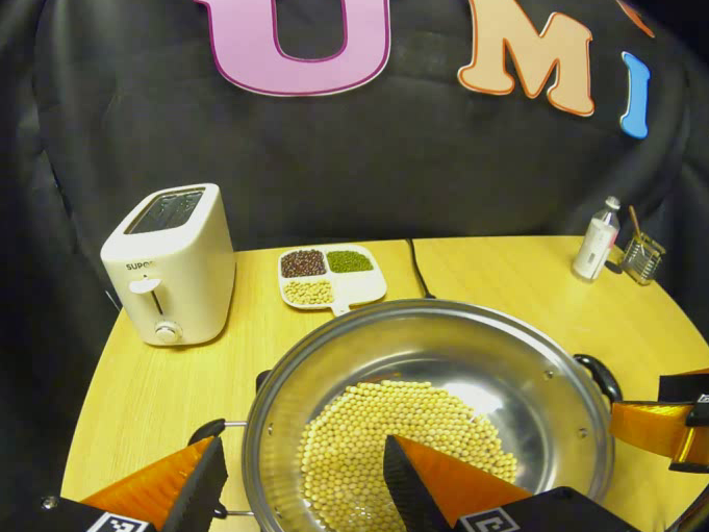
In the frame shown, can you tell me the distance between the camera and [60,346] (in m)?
0.45

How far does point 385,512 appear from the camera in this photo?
184 millimetres

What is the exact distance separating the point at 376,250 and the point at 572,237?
52.7 centimetres

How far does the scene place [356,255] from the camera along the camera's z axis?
1.784 ft

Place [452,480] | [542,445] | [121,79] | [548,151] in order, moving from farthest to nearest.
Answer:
[548,151] → [121,79] → [542,445] → [452,480]

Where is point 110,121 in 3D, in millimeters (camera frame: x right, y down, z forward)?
(-358, -276, 369)

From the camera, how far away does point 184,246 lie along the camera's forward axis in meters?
0.30

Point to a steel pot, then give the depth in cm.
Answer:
(455, 359), 29.2 cm

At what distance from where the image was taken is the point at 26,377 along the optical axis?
1.111ft

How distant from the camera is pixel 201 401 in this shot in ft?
0.99

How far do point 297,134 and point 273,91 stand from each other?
0.09 metres

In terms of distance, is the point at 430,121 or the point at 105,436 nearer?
the point at 105,436

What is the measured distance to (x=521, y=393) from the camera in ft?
0.86

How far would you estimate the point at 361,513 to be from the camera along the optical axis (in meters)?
0.18

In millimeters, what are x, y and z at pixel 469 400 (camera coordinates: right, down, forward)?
(113, 138, 278)

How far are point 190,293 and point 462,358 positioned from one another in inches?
11.41

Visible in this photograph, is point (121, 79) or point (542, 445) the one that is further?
point (121, 79)

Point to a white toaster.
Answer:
[169, 264]

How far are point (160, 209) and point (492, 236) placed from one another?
1.998 feet
